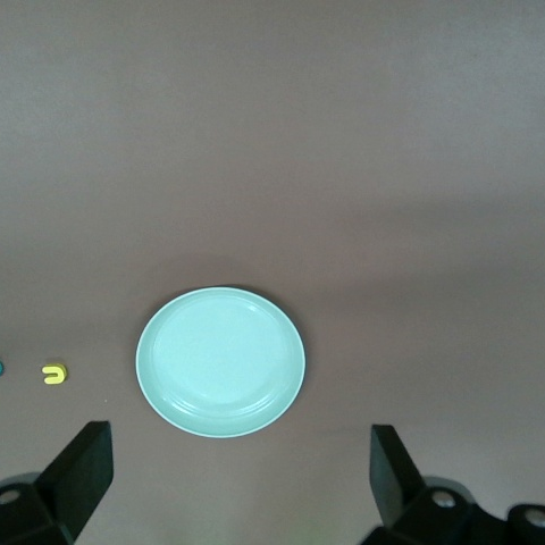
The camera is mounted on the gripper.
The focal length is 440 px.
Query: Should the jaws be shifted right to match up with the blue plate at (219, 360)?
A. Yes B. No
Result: B.
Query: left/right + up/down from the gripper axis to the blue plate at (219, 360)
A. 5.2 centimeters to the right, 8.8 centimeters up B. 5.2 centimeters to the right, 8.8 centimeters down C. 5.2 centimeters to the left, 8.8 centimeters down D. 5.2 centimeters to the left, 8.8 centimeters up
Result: C.
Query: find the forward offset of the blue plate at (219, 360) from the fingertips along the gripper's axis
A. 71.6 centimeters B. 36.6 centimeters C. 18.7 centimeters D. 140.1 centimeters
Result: B.
